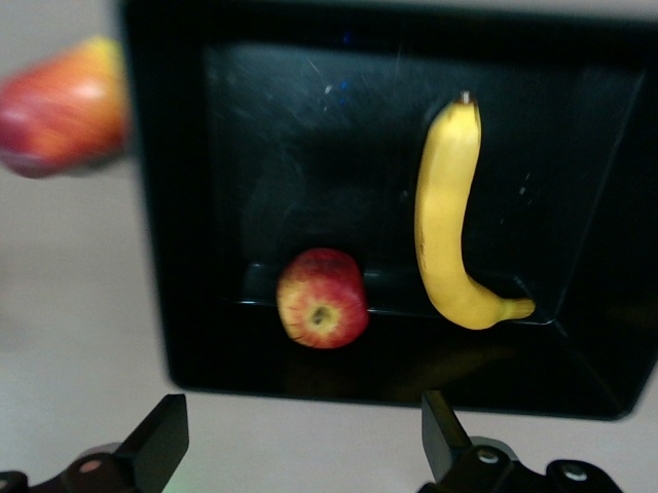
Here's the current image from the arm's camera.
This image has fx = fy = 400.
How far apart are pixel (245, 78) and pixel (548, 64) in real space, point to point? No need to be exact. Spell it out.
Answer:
Two hundred nine millimetres
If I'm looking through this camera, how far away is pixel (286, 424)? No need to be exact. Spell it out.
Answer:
Four hundred twenty-six millimetres
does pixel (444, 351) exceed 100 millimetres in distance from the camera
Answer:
Yep
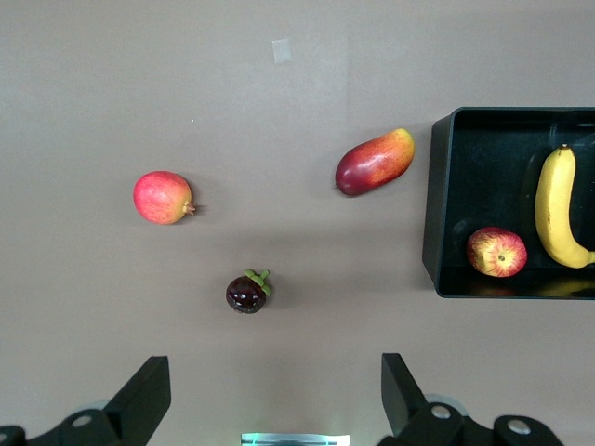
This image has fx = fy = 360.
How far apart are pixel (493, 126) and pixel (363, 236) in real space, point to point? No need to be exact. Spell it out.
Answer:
Two hundred forty-four millimetres
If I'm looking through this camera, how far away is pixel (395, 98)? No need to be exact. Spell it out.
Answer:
Five hundred nine millimetres
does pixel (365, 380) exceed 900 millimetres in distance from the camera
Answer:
Nope
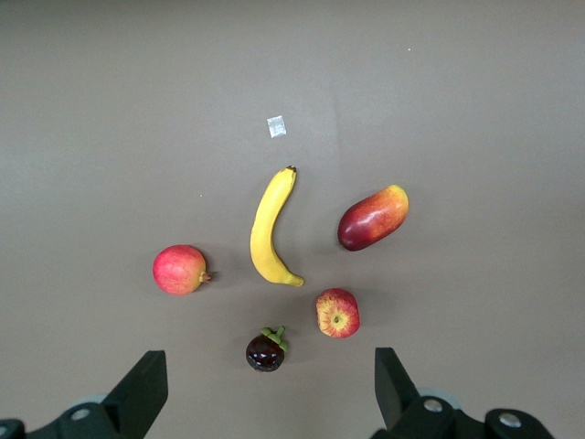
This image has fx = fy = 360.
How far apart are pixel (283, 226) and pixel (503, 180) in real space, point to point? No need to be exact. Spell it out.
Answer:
Three hundred forty-eight millimetres
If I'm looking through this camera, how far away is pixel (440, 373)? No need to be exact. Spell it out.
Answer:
Five hundred ninety-two millimetres
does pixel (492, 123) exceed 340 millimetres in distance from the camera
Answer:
Yep
